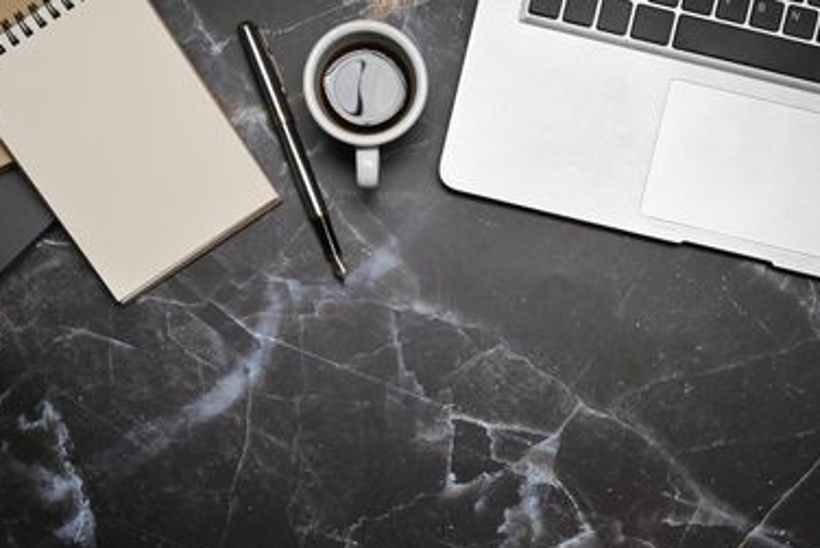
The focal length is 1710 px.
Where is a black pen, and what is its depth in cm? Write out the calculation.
Location: (291, 143)
Edge pixels: (245, 22), (343, 282)
Size in the image = √((343 - 245)² + (282 - 22)²) = 278 px
Actual size ≈ 15.2 cm
Distance from the camera = focal length · actual size / size in the image = 1710 · 15.2 / 278 = 93.5 cm
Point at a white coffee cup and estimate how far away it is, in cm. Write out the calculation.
Location: (365, 90)
Edge pixels: (360, 22), (371, 186)
Size in the image = √((371 - 360)² + (186 - 22)²) = 164 px
Actual size ≈ 8.8 cm
Distance from the camera = focal length · actual size / size in the image = 1710 · 8.8 / 164 = 91.8 cm
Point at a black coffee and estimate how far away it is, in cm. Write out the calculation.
Location: (367, 88)
Edge pixels: (323, 73), (408, 103)
Size in the image = √((408 - 323)² + (103 - 73)²) = 90 px
Actual size ≈ 4.9 cm
Distance from the camera = focal length · actual size / size in the image = 1710 · 4.9 / 90 = 93.1 cm
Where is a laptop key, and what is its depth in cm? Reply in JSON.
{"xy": [757, 49], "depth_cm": 91.7}
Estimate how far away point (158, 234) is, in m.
0.929
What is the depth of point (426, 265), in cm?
95.1
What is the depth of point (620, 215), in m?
0.928
